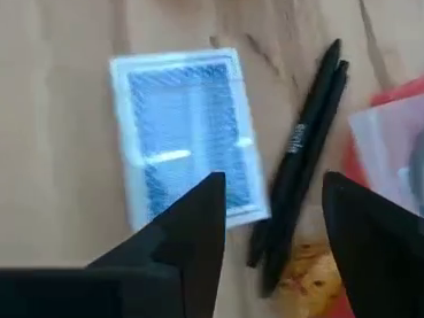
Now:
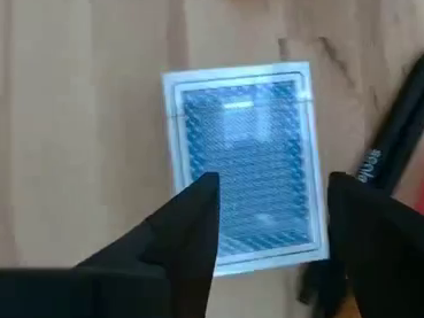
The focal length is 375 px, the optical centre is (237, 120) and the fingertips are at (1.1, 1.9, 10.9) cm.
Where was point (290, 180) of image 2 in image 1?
[228, 149]
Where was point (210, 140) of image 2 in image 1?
[154, 115]
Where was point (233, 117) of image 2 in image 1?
[175, 95]
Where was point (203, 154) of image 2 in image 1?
[148, 127]
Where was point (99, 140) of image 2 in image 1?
[49, 125]
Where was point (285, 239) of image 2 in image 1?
[228, 202]
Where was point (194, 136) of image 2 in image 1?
[140, 111]
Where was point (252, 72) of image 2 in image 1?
[188, 57]
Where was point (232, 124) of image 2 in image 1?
[174, 101]
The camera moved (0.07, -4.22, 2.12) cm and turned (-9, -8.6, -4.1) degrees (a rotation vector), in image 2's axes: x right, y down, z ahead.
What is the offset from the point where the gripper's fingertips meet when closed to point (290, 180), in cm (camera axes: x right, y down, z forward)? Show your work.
Match in image 1: (228, 149)
Lens distortion: small
With the camera's turn undone = (228, 149) rotated by (9, 8.6, 4.1) degrees = (285, 91)
Disparity in y = 91 - 180 = -89 px
Pixels from centre = 91 - 120 = -29 px
Depth = (focal length * move down - pixels from centre * move ahead) / disparity = (375 * (-4.22) - (-29) * 2.12) / (-89) = (-1582.5 - (-61.48)) / (-89) = -1521.02 / (-89) = 17.1 cm
Right of the camera = (x - centre x) * depth / focal length = (290 - 237) * 17.1 / 375 = 2.4 cm
Down from the camera = (y - centre y) * depth / focal length = (180 - 120) * 17.1 / 375 = 2.7 cm
From the fingertips = (right, down, depth) - fingertips = (2.4, 2.7, 17.1) - (1.1, 1.9, 10.9) = (1.3, 0.8, 6.2) cm
Between the fingers? no
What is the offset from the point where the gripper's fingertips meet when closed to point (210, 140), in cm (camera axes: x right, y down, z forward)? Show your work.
Match in image 1: (154, 115)
Lens distortion: small
With the camera's turn undone = (154, 115) rotated by (9, 8.6, 4.1) degrees = (213, 52)
Disparity in y = 52 - 140 = -88 px
Pixels from centre = 52 - 120 = -68 px
Depth = (focal length * move down - pixels from centre * move ahead) / disparity = (375 * (-4.22) - (-68) * 2.12) / (-88) = (-1582.5 - (-144.16)) / (-88) = -1438.34 / (-88) = 16.3 cm
Right of the camera = (x - centre x) * depth / focal length = (210 - 237) * 16.3 / 375 = -1.2 cm
Down from the camera = (y - centre y) * depth / focal length = (140 - 120) * 16.3 / 375 = 0.9 cm
From the fingertips = (right, down, depth) - fingertips = (-1.2, 0.9, 16.3) - (1.1, 1.9, 10.9) = (-2.3, -1.0, 5.4) cm
Between the fingers? no
